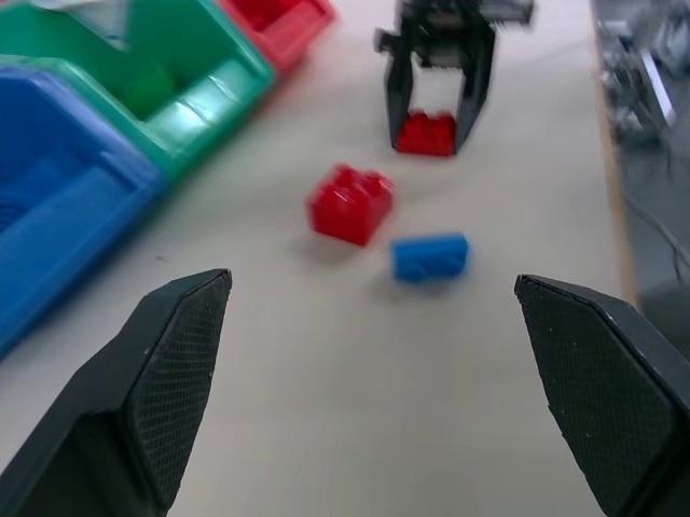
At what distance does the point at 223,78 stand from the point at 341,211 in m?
0.127

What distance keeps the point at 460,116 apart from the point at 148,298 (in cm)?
21.7

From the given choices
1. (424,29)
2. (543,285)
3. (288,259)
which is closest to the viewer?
(543,285)

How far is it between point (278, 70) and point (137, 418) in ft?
0.903

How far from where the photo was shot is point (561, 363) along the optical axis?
3.24 inches

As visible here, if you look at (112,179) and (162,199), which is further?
(162,199)

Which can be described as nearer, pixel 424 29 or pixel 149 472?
pixel 149 472

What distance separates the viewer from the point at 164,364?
2.55 inches

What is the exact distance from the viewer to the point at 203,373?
0.082 m

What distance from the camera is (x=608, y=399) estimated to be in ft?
0.223

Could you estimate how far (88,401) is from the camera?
0.186 ft

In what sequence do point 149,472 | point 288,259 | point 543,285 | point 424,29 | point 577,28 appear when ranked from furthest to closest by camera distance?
point 577,28
point 424,29
point 288,259
point 543,285
point 149,472

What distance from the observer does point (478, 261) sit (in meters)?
0.190

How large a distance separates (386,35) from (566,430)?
24.8 cm

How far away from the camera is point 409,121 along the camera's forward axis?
0.258 metres

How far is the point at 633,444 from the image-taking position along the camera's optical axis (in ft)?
0.205

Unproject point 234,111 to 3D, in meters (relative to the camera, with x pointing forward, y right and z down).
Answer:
(0.253, -0.065, -0.089)

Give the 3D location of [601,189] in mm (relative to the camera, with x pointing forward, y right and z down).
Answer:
(215, 131, -37)

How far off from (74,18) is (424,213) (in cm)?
27.2

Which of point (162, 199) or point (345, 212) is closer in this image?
point (345, 212)

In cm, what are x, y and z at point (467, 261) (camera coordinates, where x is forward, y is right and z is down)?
(19.1, 5.5, 0.0)

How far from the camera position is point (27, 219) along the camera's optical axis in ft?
0.532

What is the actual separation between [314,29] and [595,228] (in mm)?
252
